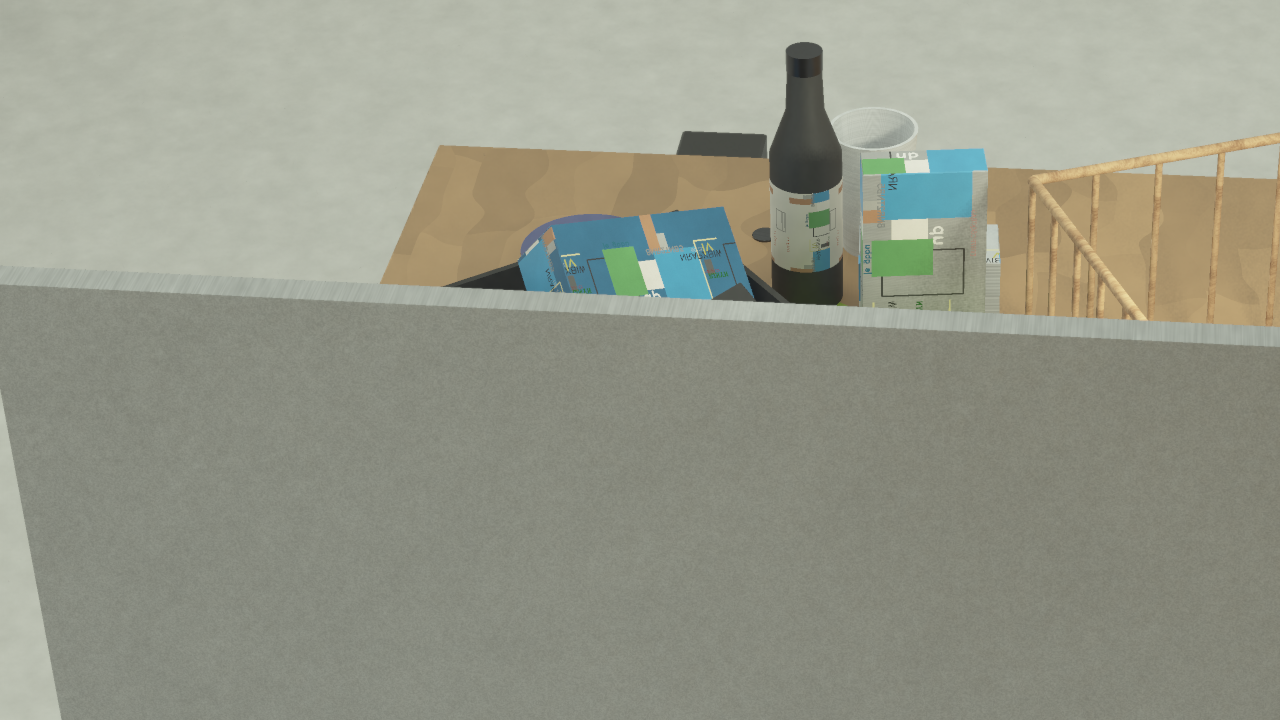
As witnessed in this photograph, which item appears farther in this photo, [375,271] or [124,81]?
[124,81]

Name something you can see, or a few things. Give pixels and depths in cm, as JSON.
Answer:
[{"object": "box", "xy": [923, 229], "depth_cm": 241.4}]

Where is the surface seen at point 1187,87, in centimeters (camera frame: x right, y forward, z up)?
(85.1, 479.0, 42.3)

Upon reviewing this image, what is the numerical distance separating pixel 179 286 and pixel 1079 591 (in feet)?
1.77

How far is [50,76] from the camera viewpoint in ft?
16.34

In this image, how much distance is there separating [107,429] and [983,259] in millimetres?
867

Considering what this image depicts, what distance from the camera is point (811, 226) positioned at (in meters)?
2.54

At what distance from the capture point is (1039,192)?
2.32 metres

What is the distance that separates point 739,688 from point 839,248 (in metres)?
0.80

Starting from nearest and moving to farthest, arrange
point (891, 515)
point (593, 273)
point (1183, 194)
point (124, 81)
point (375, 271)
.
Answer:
1. point (891, 515)
2. point (593, 273)
3. point (1183, 194)
4. point (375, 271)
5. point (124, 81)

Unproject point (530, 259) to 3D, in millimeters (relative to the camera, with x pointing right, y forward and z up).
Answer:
(-87, 2440, 80)

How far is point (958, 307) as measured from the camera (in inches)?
96.60

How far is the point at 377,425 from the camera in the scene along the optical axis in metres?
1.76

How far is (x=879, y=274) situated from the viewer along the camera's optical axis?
243.7 cm

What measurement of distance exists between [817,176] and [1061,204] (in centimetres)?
30.5

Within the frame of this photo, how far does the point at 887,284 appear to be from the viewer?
2442mm

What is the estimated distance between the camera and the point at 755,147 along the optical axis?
13.552 feet
